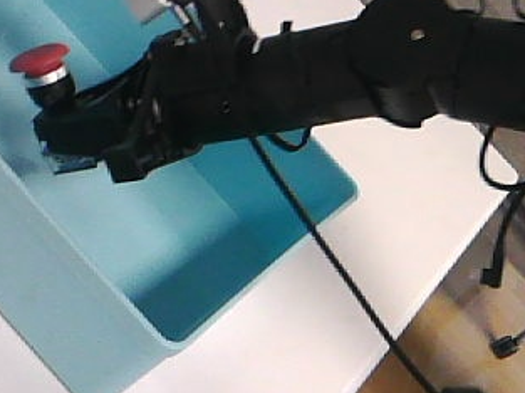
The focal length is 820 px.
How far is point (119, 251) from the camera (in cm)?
57.3
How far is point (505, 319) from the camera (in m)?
2.19
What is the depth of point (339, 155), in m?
0.81
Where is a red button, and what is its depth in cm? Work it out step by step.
Position in the image: (46, 57)
Edge pixels: (15, 71), (69, 48)
Size in pixels = √((69 - 15)² + (71 - 48)²) = 59 px
True size ≈ 3.5 cm
Distance from the camera = focal length · true size / size in pixels = 820 · 3.5 / 59 = 48.6 cm
